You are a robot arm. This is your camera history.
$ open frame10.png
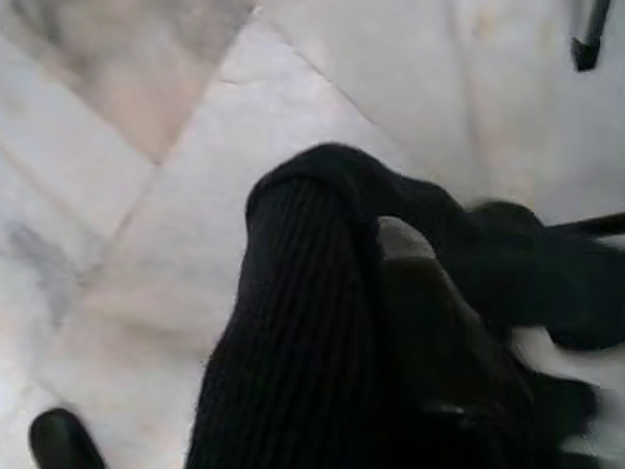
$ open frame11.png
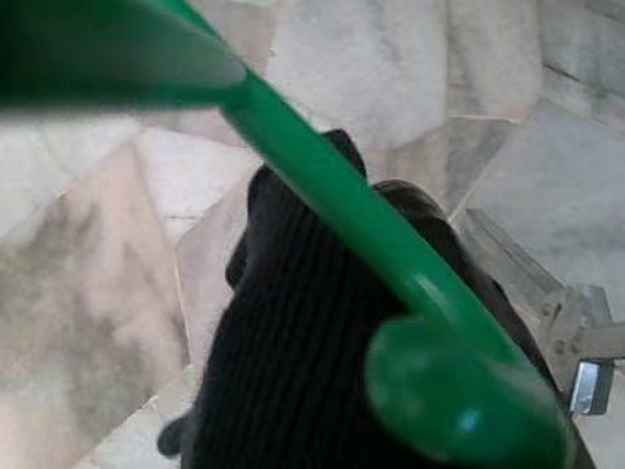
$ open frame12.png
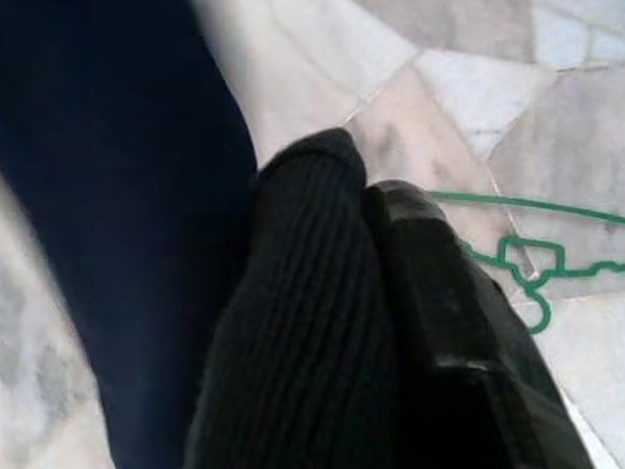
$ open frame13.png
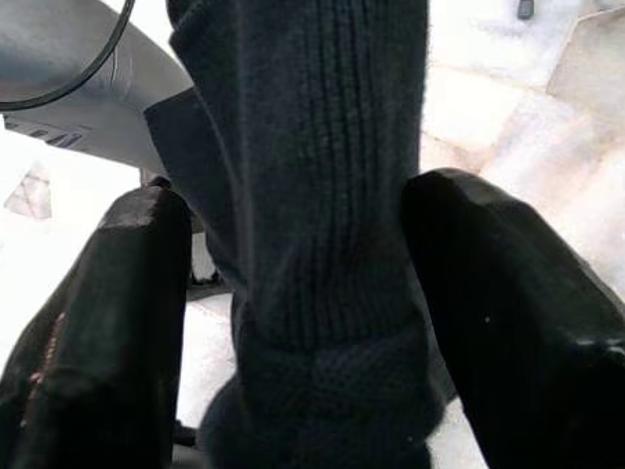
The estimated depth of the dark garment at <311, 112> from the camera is 67 mm.
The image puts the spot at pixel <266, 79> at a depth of 69 mm.
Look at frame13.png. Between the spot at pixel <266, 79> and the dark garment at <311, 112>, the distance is 7 mm.
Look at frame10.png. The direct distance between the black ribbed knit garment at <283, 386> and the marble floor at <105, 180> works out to 686 mm.
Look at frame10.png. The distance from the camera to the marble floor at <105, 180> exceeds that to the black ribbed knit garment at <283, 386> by 629 mm.
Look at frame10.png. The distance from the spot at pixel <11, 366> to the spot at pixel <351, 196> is 717 mm.
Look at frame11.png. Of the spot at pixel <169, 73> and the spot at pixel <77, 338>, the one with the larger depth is the spot at pixel <77, 338>.
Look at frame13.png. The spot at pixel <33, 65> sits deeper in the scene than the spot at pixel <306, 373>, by 221 mm.
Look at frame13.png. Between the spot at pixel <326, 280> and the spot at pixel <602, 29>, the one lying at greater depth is the spot at pixel <602, 29>.
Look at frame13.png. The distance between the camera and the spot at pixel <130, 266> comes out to 66 mm.
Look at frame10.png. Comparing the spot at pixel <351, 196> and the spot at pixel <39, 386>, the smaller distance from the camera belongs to the spot at pixel <351, 196>.
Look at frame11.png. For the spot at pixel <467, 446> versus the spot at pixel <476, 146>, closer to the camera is the spot at pixel <467, 446>.
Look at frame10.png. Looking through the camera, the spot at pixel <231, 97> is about 696 mm away.
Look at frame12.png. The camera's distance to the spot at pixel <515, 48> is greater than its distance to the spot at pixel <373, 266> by 772 mm.
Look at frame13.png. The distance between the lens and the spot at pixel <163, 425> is 63 mm.
